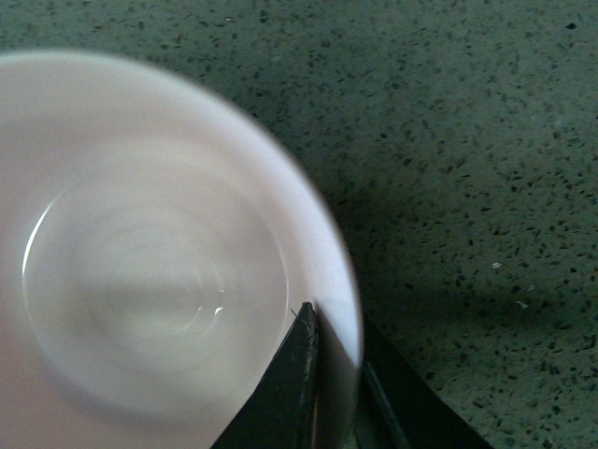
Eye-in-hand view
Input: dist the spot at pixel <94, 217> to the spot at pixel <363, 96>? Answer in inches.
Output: 3.9 inches
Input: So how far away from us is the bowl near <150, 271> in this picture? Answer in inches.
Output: 4.8 inches
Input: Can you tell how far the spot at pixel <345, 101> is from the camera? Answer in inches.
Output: 5.1 inches
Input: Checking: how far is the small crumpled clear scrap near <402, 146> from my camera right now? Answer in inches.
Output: not in frame
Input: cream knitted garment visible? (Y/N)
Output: N
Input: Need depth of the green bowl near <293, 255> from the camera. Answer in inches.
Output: green bowl not found
